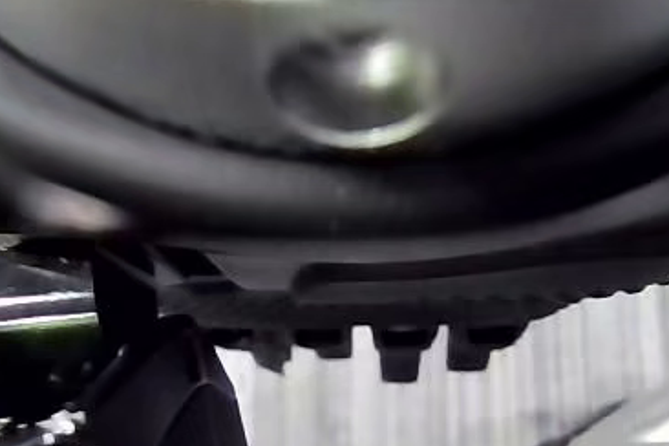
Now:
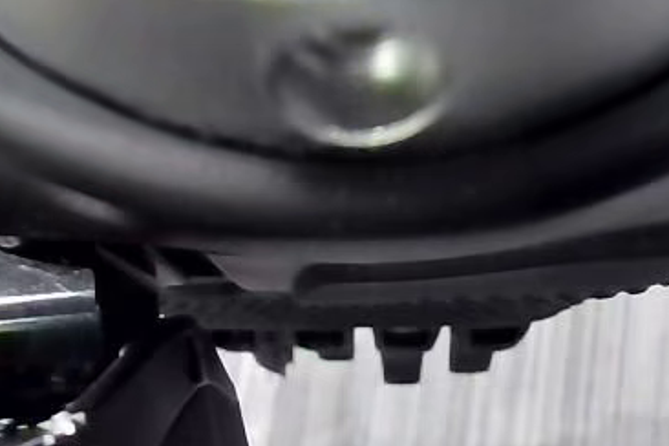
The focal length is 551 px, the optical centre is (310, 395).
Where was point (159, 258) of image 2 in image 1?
on the gripper
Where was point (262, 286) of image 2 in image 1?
on the gripper
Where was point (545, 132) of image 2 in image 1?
on the gripper
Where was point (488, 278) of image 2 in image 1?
on the gripper
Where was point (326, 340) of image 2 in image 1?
on the gripper
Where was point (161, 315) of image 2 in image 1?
on the gripper
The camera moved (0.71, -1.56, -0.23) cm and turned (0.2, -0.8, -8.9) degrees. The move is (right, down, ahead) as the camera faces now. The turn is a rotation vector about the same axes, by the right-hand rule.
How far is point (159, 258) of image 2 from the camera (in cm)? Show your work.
Match in image 1: it moves with the camera, so can't triangulate
Depth by eye ≈ 6.1 cm
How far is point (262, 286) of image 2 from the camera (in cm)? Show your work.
Match in image 1: it moves with the camera, so can't triangulate
Depth by eye ≈ 6.5 cm
